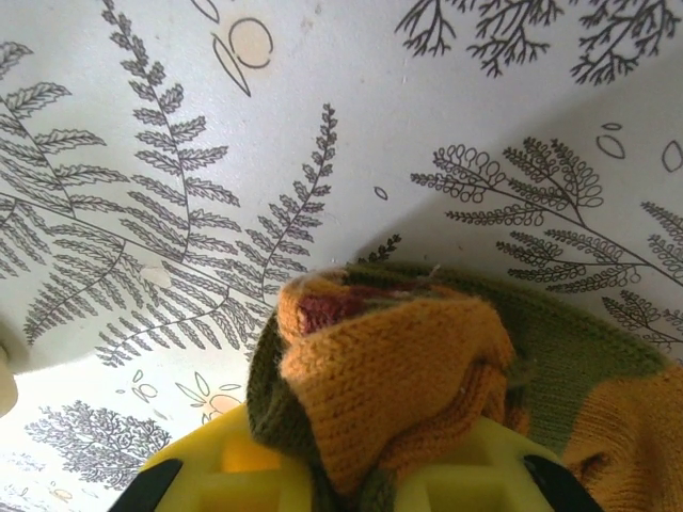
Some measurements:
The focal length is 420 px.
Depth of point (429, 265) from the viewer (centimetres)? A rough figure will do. 9
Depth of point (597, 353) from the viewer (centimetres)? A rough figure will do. 9
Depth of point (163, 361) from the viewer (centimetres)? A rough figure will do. 12
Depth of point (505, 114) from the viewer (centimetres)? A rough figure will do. 7
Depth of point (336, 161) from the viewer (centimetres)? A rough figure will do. 8
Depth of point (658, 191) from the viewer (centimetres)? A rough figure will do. 7
